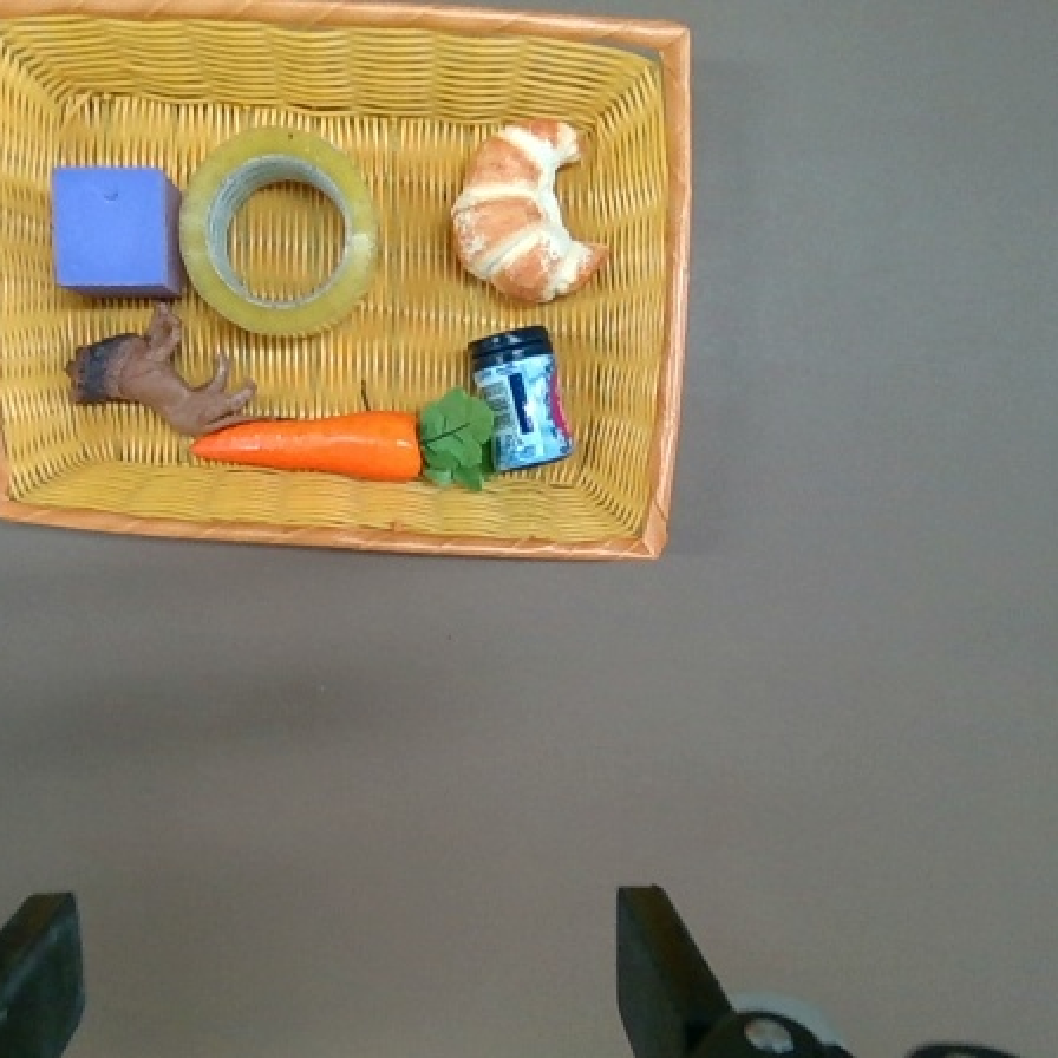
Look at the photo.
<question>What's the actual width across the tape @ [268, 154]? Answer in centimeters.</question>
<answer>11.0 centimeters or so.</answer>
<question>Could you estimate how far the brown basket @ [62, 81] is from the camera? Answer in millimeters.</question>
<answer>Looks like 524 millimeters.</answer>
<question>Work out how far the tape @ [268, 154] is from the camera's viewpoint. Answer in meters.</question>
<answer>Somewhere near 0.505 meters.</answer>
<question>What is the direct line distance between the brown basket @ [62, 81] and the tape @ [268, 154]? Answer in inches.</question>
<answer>Around 5.3 inches.</answer>
